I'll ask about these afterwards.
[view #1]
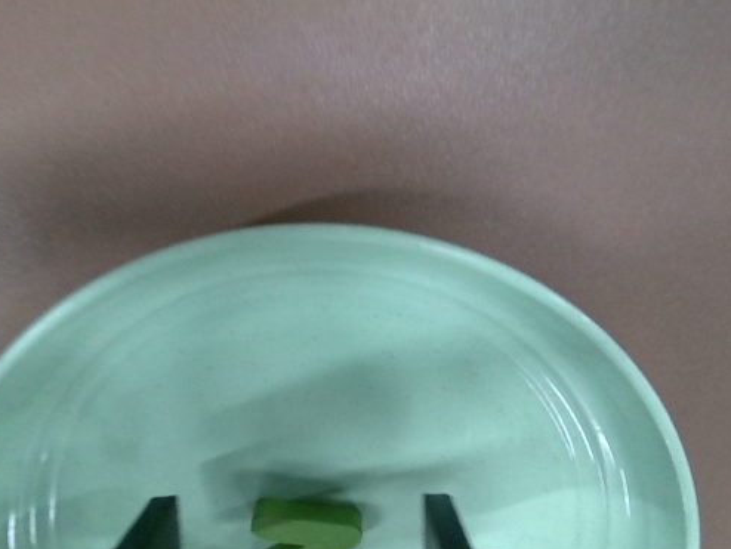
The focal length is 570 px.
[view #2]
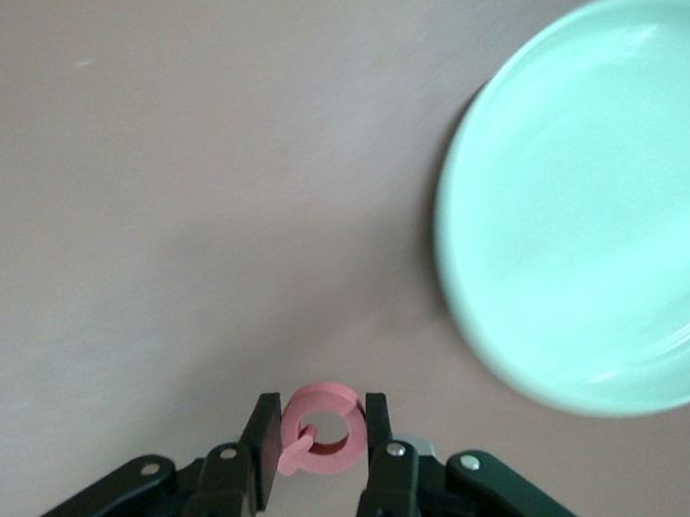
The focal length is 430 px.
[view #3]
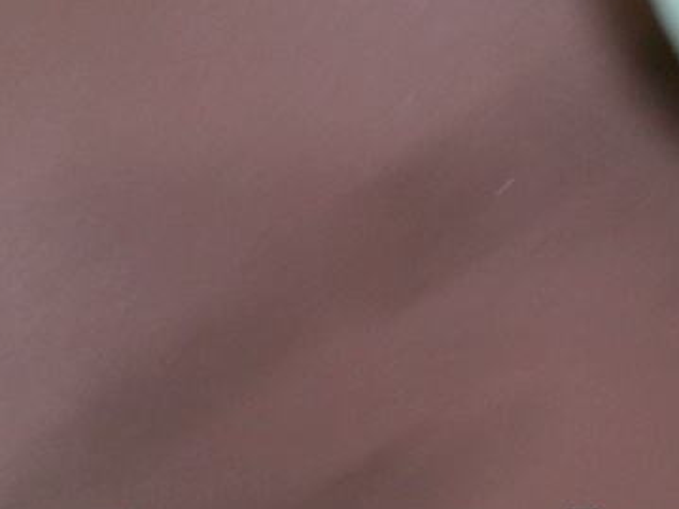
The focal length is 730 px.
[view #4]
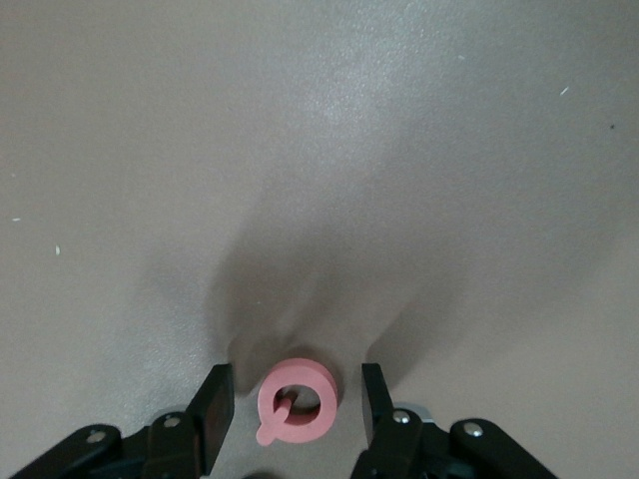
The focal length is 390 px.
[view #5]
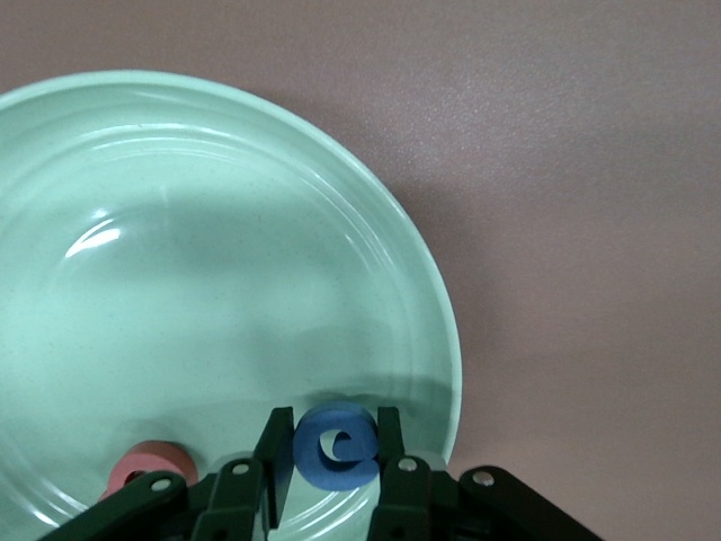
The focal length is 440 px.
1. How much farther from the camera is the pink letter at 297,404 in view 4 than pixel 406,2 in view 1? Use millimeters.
25 mm.
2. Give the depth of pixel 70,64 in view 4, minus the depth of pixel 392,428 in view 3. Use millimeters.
-102 mm.
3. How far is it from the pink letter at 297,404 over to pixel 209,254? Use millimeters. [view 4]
72 mm.
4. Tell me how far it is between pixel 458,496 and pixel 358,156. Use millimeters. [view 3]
125 mm.
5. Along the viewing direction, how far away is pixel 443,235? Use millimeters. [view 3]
231 mm.
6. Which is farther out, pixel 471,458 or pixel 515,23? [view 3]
Pixel 471,458.
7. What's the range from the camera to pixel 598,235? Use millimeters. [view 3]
230 mm.
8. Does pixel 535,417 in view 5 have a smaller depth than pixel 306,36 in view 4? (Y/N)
N.
